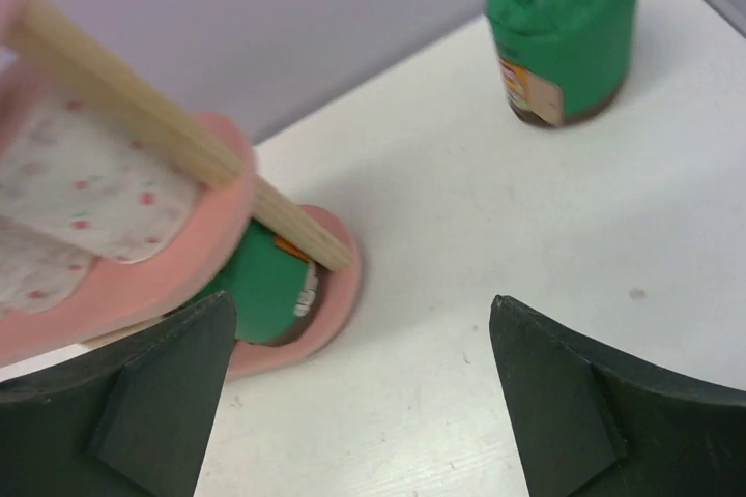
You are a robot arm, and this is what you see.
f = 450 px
| the green roll at x=565, y=38 horizontal side vs hand | Right |
| TCP approach distance the green roll at x=565, y=38 | 10.4 inches |
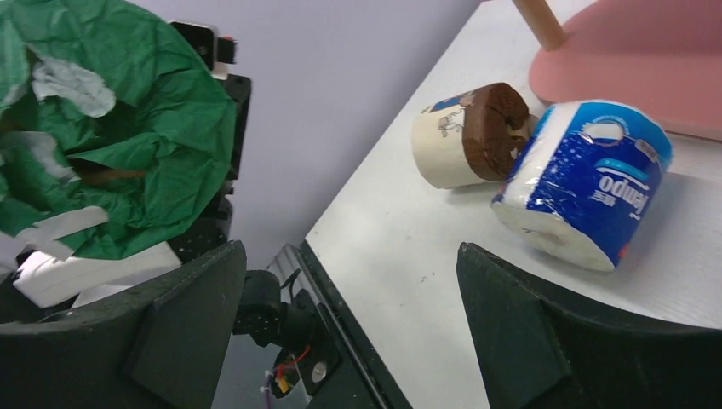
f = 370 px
| the pink board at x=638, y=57 horizontal side vs hand | Right |
| TCP approach distance the pink board | 11.0 inches |
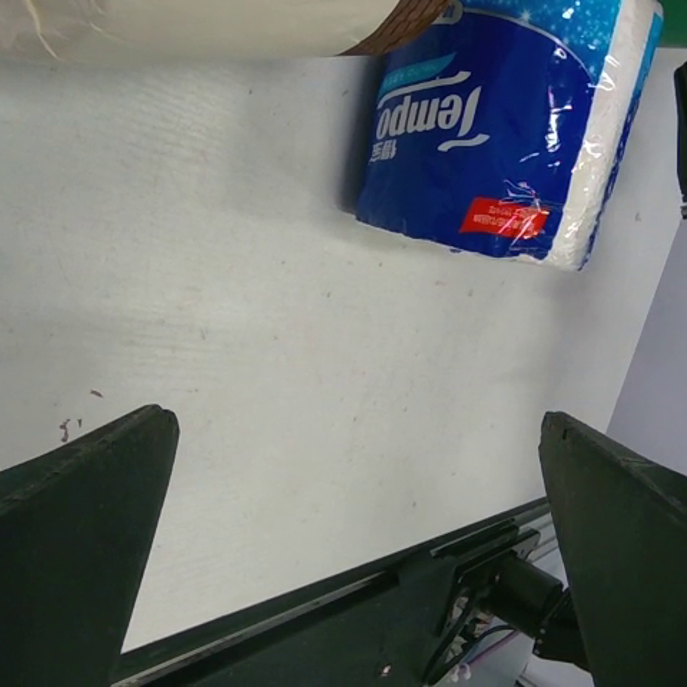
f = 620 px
| the beige roll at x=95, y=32 horizontal side vs hand | Left |
| TCP approach distance the beige roll | 1.4 inches |
